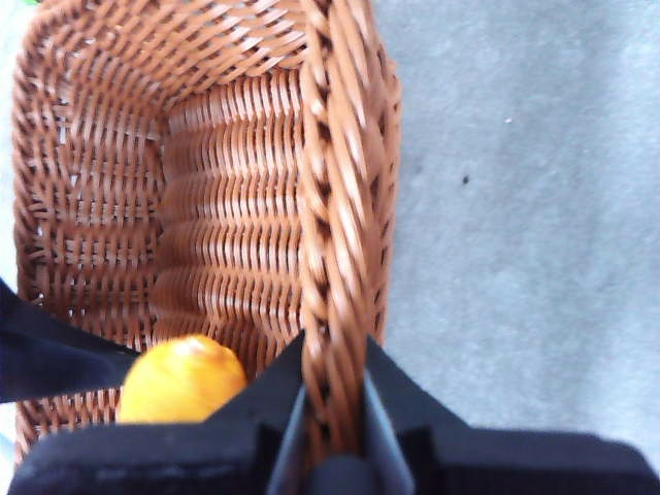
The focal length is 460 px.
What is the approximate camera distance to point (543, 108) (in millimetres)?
212

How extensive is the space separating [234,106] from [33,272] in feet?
0.405

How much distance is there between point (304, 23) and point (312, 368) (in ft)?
0.478

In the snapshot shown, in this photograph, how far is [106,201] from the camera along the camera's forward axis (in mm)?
246

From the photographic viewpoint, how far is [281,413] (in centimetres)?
8.4

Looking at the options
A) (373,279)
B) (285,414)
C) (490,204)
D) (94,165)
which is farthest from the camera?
(94,165)

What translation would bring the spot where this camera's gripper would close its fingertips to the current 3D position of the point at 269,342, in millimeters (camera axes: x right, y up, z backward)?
(-30, -16, -68)

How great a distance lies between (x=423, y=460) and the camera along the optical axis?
0.213 ft

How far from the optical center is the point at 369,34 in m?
0.105

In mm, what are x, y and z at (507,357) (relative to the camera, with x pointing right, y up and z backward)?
(76, -50, -208)

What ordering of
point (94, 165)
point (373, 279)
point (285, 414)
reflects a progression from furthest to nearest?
point (94, 165) > point (373, 279) > point (285, 414)

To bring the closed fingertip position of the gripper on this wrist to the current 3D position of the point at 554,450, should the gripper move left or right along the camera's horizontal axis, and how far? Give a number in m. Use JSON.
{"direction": "right", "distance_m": 0.026}

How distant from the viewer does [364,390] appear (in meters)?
0.102

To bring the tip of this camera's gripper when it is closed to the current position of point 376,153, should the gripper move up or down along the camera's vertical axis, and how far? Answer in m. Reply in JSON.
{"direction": "up", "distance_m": 0.047}

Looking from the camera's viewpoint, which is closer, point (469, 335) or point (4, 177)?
point (469, 335)

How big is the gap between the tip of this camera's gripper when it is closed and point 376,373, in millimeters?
35

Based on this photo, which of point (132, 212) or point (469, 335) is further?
point (132, 212)

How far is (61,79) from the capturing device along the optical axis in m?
0.227

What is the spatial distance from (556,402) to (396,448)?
0.499 feet

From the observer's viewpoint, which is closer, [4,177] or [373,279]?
[373,279]

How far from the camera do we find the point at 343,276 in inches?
3.90

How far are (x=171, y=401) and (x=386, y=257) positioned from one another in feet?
0.311

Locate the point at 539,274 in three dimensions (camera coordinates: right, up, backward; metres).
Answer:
(0.089, -0.013, -0.206)

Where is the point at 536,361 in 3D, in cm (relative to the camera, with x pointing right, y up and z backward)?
(8.6, -5.0, -20.3)

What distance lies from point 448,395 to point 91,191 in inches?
8.06

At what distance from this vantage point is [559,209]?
205mm

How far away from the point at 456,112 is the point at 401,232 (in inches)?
2.54
